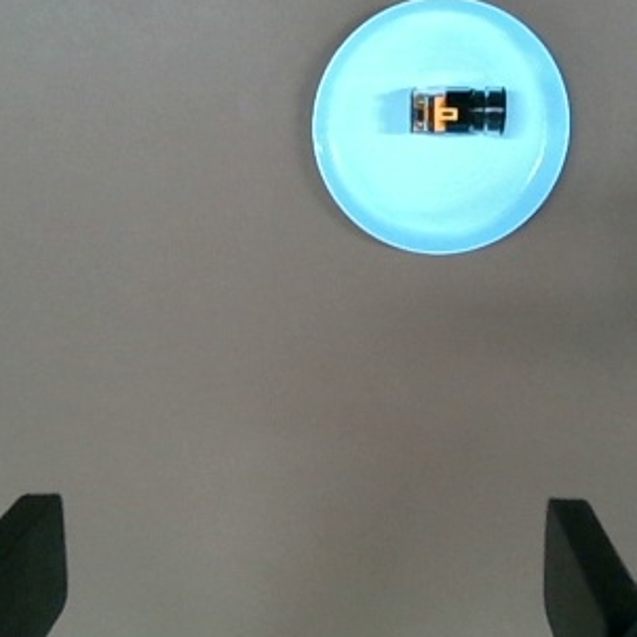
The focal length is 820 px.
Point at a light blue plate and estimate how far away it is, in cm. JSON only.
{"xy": [422, 192], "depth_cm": 61.6}
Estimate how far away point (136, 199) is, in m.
0.625
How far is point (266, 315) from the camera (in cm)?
64.2
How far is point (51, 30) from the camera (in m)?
0.601
